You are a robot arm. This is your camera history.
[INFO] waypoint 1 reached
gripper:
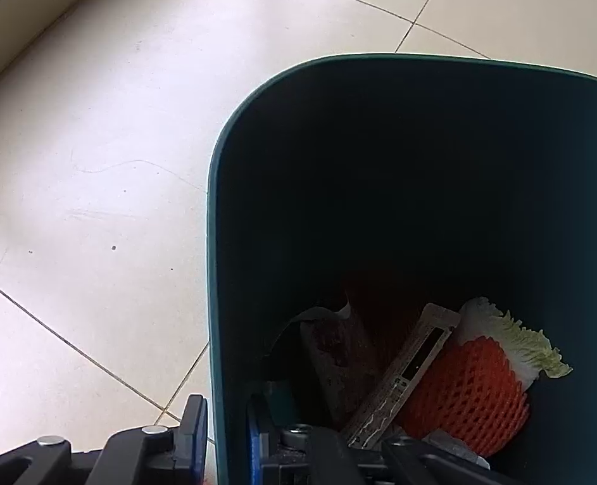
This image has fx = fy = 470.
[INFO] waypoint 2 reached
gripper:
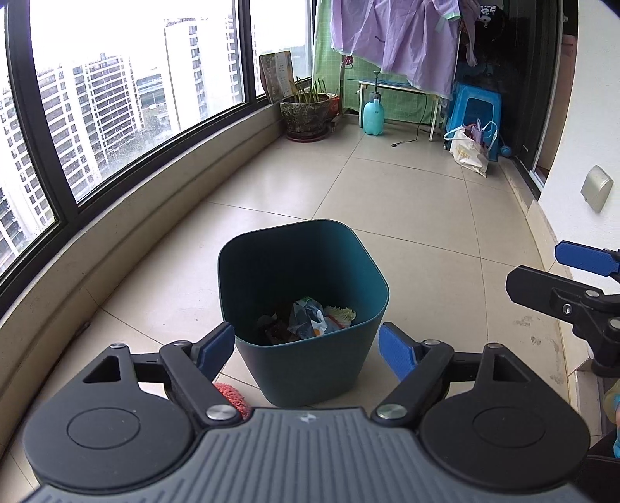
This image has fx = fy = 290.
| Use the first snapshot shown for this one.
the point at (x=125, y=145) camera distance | 485 mm |
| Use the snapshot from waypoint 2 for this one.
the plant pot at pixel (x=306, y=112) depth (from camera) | 1468 mm |
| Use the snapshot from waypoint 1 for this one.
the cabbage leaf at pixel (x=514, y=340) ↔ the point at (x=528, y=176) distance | 122 mm |
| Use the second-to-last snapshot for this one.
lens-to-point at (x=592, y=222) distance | 229 mm |
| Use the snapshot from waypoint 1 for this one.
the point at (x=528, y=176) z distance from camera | 232 mm |
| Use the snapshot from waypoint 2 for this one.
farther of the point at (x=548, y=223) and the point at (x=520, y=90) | The point at (x=520, y=90) |
